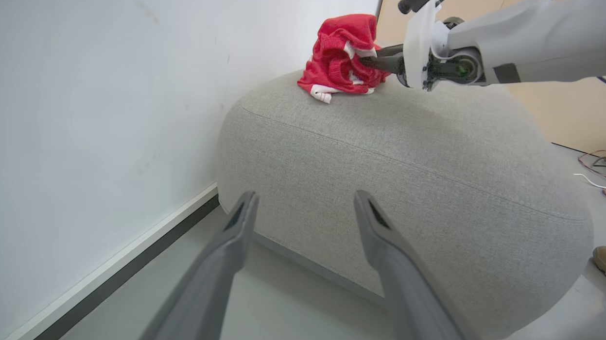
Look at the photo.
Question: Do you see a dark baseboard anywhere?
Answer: yes

